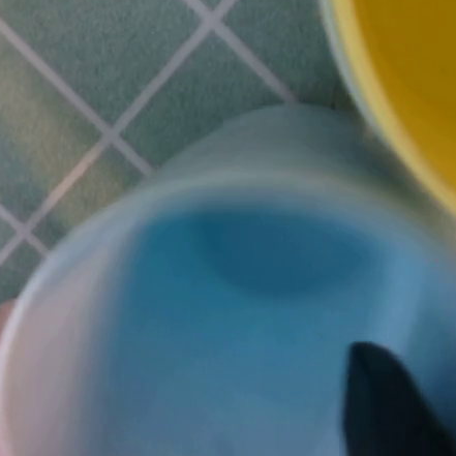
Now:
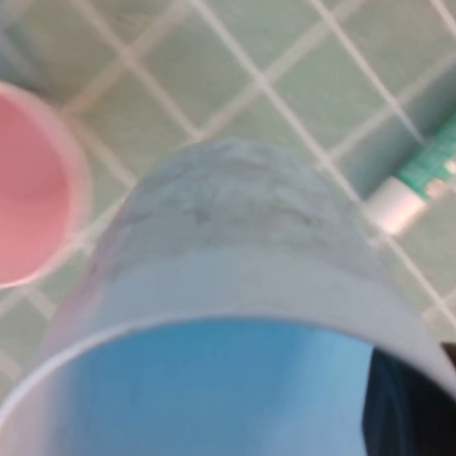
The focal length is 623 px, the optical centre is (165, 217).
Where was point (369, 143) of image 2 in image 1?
out of view
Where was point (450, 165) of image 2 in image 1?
out of view
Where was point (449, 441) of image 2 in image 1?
on the gripper
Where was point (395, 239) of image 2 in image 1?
out of view
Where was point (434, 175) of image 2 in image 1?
out of view
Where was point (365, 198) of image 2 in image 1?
out of view
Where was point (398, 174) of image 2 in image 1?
out of view
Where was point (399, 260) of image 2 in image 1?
out of view
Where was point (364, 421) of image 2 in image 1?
on the gripper
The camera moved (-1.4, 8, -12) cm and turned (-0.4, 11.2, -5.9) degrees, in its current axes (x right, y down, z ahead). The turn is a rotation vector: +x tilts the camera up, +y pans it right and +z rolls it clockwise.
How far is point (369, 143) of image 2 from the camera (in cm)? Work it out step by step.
Match in image 1: out of view, so can't triangulate
Estimated depth ≈ 31.2 cm
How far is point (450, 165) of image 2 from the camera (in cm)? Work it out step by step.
Match in image 1: out of view, so can't triangulate
Estimated depth ≈ 29.8 cm
